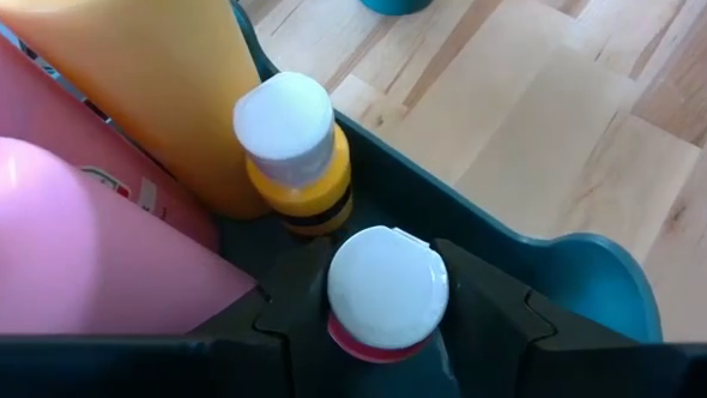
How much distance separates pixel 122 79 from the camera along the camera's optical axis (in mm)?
87

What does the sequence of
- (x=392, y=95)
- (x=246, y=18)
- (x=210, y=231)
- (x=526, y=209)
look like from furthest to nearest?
(x=392, y=95)
(x=526, y=209)
(x=210, y=231)
(x=246, y=18)

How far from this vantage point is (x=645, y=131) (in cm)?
20.8

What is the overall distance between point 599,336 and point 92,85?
113mm

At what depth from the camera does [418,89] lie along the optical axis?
0.223 metres

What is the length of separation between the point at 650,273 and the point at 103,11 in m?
0.228

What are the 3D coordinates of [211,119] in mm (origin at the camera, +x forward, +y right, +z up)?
(114, -42, 24)

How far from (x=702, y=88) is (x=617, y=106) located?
1.93 inches

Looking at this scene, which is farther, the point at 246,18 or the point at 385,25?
the point at 385,25

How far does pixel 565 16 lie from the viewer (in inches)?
9.35

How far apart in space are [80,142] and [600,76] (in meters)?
0.251

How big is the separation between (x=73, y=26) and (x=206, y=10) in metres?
0.029

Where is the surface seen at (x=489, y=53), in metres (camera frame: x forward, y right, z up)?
(0.230, 0.081, 0.086)

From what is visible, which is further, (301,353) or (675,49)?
(675,49)

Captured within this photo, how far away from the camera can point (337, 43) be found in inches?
9.32

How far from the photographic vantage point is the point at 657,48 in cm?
22.7

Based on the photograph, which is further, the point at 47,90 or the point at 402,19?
the point at 402,19

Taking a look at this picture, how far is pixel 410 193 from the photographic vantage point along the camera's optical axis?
16.2cm

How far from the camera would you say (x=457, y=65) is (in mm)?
228

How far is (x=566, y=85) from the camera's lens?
220mm

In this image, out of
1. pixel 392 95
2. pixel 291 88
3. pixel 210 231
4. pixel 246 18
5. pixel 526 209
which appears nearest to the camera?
pixel 291 88

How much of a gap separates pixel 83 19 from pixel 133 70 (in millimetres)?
15

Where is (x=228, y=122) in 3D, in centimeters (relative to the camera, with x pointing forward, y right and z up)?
(12.2, -4.0, 2.4)
